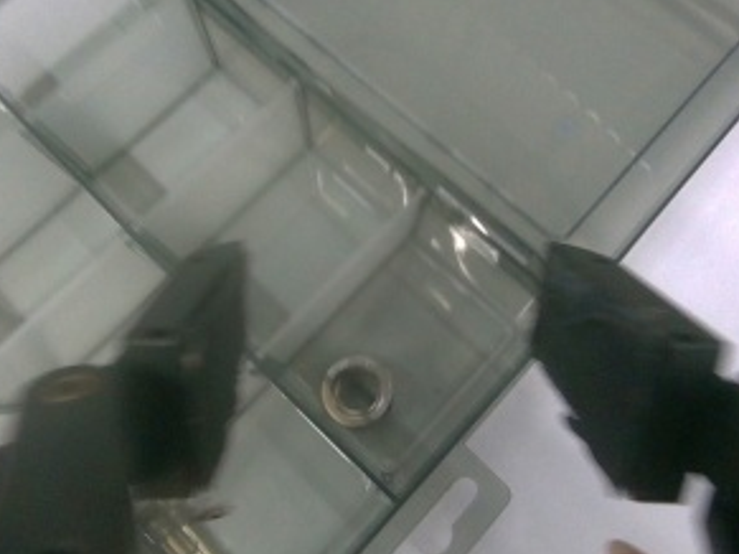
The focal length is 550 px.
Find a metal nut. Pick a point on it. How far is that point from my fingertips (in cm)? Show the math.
Where the fingertips would meet: at (380, 290), depth ≈ 11.2 cm
Metal nut: at (349, 387), depth ≈ 17.4 cm
Ahead = object depth - fingertip depth = 17.4 - 11.2 = 6.2 cm
Right of the fingertips ≈ -0.5 cm
Down from the fingertips ≈ 3.4 cm
Straight-line distance = sqrt(ahead^2 + right^2 + down^2) = sqrt(6.2^2 + (-0.5)^2 + 3.4^2) = 7.1 cm
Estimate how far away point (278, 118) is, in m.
0.163
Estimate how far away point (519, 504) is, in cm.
16.5
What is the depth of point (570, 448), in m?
0.169
